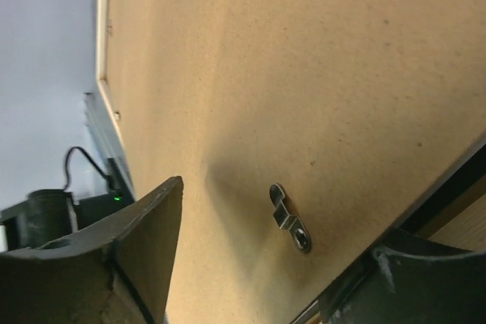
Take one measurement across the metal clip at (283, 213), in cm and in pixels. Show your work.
Actual span ≈ 2.7 cm
Edges: (270, 188), (306, 253)
Span in the image = √((306 - 270)² + (253 - 188)²) = 74 px
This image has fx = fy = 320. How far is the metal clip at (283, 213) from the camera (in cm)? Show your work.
Depth = focal length · actual span / span in the image = 320 · 2.7 / 74 = 11.7 cm
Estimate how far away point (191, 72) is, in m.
0.192
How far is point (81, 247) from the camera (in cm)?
7.0
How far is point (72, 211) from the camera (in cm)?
43.8
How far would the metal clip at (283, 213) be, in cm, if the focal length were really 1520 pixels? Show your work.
Depth = focal length · actual span / span in the image = 1520 · 2.7 / 74 = 55.5 cm
